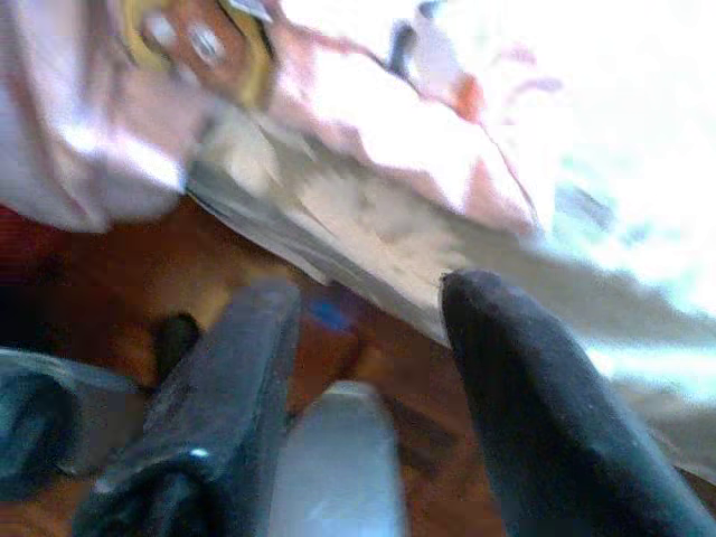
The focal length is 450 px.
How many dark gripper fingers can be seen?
Two
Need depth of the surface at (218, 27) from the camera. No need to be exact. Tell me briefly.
Somewhere near 0.23 m.
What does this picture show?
It is a blurry close view of a gripper over a reddish-brown surface, with pale pink and white cloth-like items and other clutter nearby.
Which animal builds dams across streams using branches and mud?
Beavers build dams across streams.
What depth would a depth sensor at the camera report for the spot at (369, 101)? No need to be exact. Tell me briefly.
0.23 m or so.
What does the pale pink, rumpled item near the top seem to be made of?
Fabric
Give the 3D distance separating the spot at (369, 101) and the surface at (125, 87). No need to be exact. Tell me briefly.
0.14 m or so.
